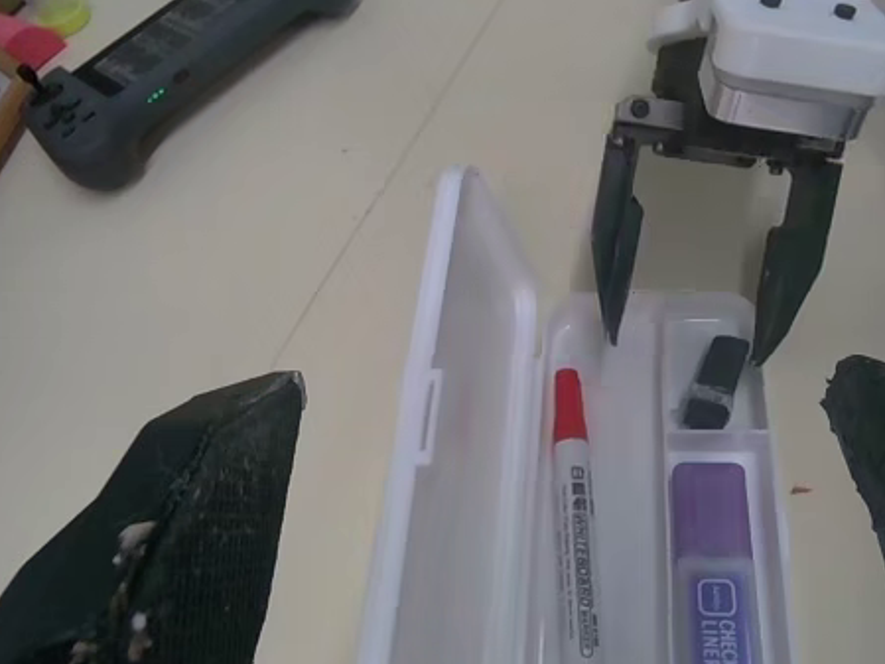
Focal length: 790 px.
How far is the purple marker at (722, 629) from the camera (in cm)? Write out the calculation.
Real size ≈ 2.7 cm
Opposite edges: (674, 630), (757, 629)
Apparent size = √((757 - 674)² + (630 - 629)²) = 83 px
Depth = focal length × real size / apparent size = 790 × 2.7 / 83 = 25.7 cm
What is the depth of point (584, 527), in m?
0.279
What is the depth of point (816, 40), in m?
0.193
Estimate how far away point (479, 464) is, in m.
0.272
